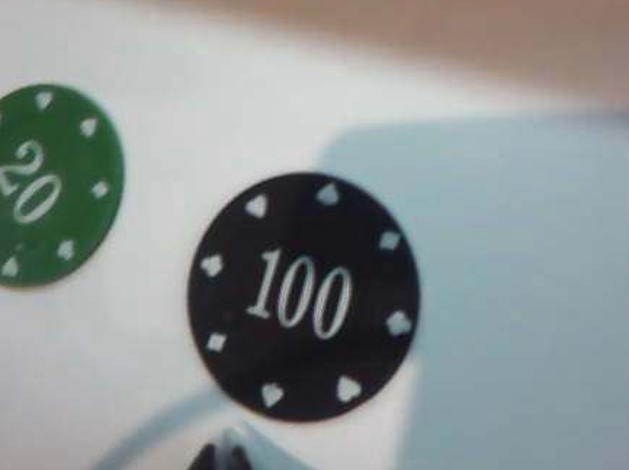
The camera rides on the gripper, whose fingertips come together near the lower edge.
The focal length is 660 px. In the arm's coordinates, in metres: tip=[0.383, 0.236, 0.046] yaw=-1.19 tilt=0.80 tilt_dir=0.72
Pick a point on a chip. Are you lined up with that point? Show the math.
Chip: at (305, 296)
Where the gripper would land if it went straight down: (255, 435)
Gap right in the image ≈ 0.009 m
Gap up in the image ≈ 0.022 m
Image right, in the arm's axes = (cos(yaw), sin(yaw)) = (cos(-1.19), sin(-1.19)) = (0.372, -0.928)
Image up, in the arm's axes = (-sin(yaw), cos(yaw)) = (0.928, 0.372)
Move = gap right · image right + gap up · image up = 0.009 · (0.372, -0.928) + 0.022 · (0.928, 0.372) = (0.024, 0.000) m
Target = tip + move = (0.383, 0.236) + (0.024, 0.000) = (0.407, 0.236) m
Distance to move = √(0.024² + 0.000²) = 0.024 m
Lined up (within 0.02 m)? 0.024 ≥ 0.02, so no
